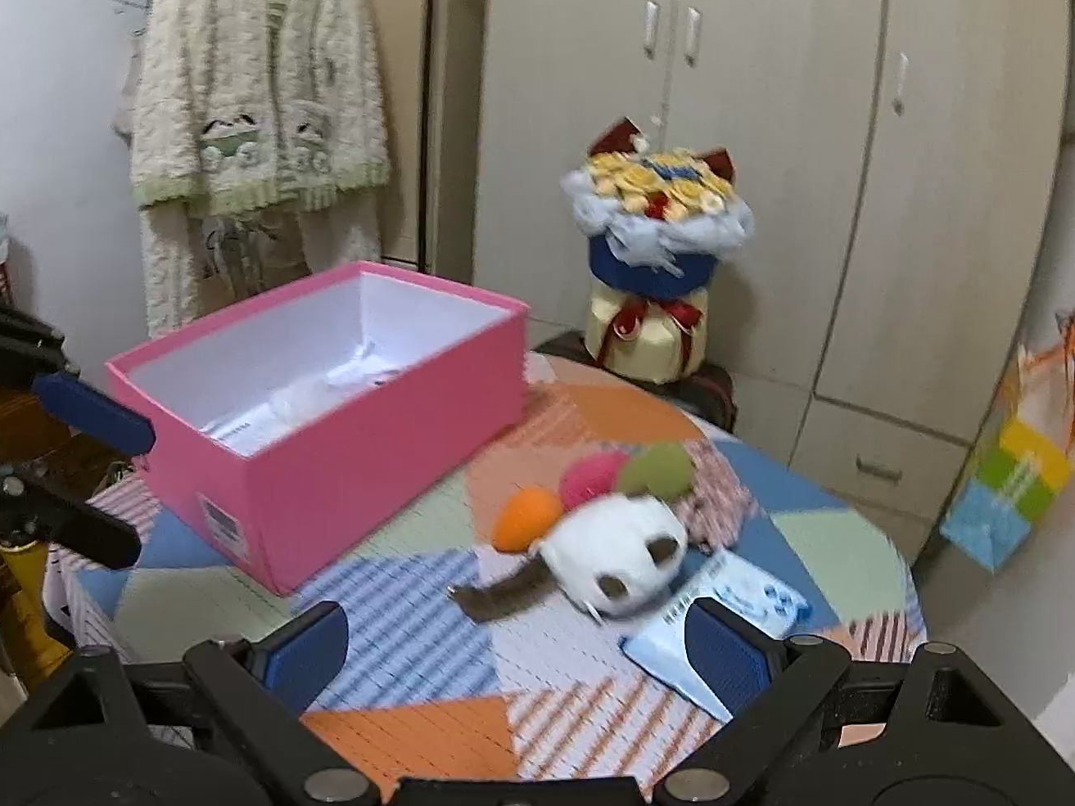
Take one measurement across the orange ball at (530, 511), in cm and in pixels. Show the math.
Physical size ≈ 5.5 cm
Endpoints: (494, 548), (552, 490)
Size in pixels = √((552 − 494)² + (548 − 490)²) = 82 px
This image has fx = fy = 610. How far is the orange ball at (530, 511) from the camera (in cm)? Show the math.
Depth = focal length × physical size ÷ size in pixels = 610 × 5.5 ÷ 82 = 40.9 cm
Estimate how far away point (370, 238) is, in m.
1.341
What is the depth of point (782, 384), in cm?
104.0
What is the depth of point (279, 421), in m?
0.522
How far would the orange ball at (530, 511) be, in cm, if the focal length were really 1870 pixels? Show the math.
Depth = focal length × physical size ÷ size in pixels = 1870 × 5.5 ÷ 82 = 125.4 cm
